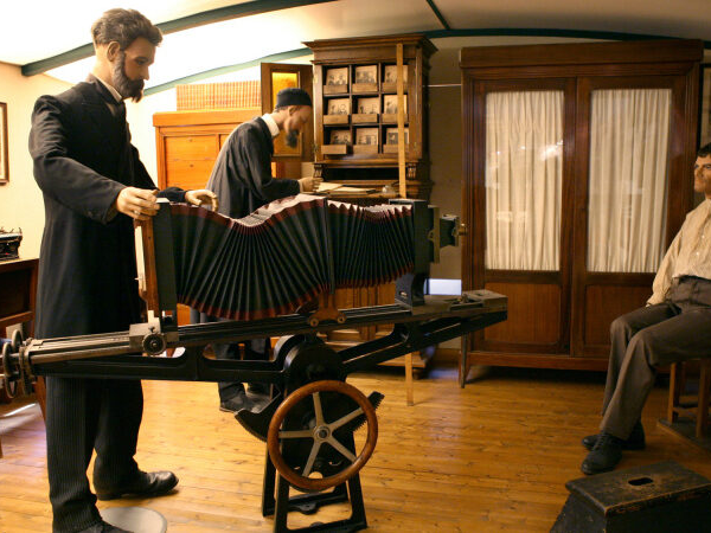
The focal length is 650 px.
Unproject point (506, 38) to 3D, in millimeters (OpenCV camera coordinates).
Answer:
(1149, -1734, 4889)

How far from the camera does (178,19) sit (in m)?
4.36

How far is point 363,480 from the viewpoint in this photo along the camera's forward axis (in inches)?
120

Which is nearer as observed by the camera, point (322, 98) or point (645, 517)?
point (645, 517)

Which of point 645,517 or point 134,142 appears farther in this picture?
point 134,142

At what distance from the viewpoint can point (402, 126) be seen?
3.84 m

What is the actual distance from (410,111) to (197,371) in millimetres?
2738

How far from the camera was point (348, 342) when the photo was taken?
457 cm

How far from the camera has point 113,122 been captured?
8.34 ft

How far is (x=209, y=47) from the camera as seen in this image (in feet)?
16.6

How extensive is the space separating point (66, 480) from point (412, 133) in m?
2.93

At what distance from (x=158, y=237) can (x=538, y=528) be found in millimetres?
1838

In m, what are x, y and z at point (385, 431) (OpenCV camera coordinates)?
(0.17, 0.91, 3.59)

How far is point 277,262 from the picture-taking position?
2146 millimetres

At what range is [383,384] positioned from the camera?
444 cm

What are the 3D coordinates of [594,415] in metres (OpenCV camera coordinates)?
(1.41, 0.88, 3.77)

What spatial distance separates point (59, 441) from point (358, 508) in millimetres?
1141

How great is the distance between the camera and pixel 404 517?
2696mm

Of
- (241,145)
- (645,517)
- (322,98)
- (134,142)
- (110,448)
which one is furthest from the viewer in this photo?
(134,142)

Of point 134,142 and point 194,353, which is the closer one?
point 194,353

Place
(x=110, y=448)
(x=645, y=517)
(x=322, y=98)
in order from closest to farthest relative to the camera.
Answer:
(x=645, y=517) < (x=110, y=448) < (x=322, y=98)

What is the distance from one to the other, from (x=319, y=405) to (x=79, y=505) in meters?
0.99

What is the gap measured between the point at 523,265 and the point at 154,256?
2923 mm
